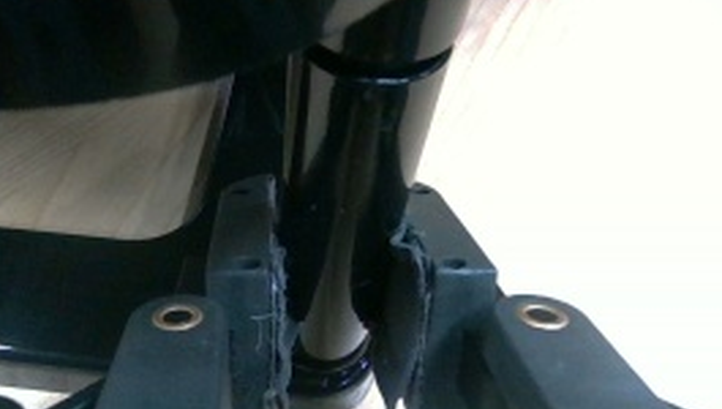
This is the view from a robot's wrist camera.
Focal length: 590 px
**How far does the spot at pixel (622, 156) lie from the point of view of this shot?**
approximately 16.5 cm

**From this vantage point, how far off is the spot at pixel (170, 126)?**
approximately 15.2 cm

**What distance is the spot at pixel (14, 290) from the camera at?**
approximately 11.1 cm

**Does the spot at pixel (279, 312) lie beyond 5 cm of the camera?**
yes

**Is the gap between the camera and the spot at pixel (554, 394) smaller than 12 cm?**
yes

